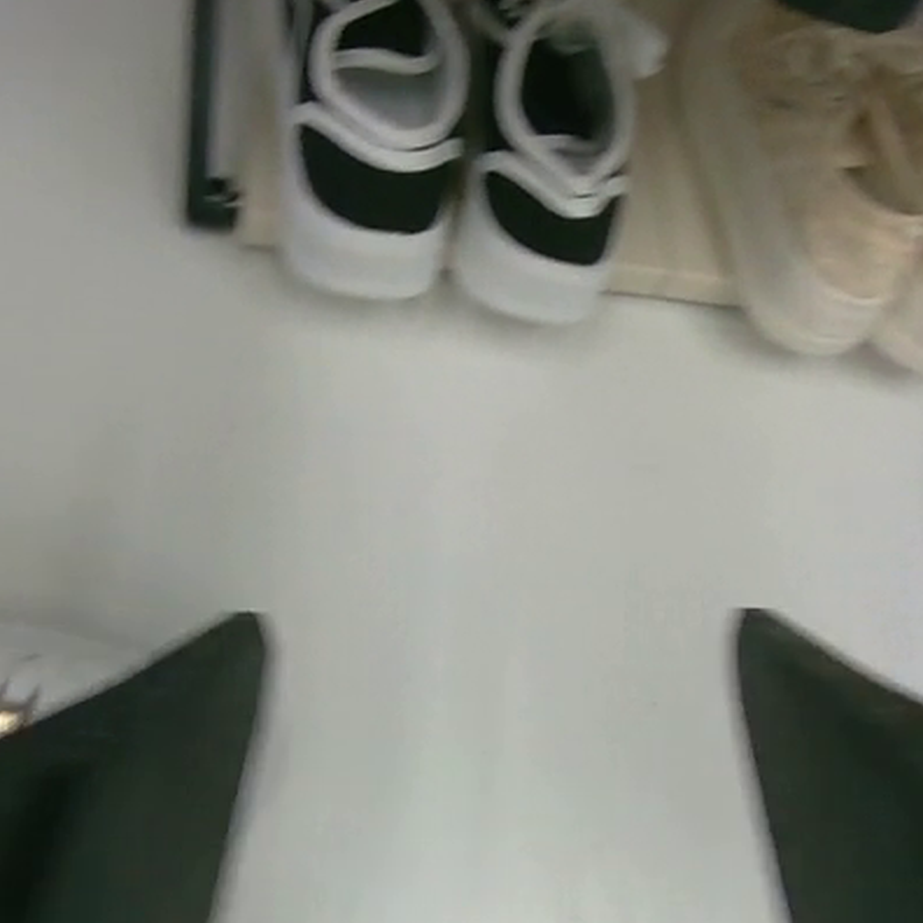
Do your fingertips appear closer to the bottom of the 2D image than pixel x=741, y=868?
No.
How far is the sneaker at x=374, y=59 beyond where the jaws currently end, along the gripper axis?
Roughly 321 mm.
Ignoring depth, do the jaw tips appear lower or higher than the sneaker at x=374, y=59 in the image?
In the image, the jaw tips appear lower than the sneaker at x=374, y=59.
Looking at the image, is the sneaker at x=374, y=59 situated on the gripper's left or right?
Should be left.
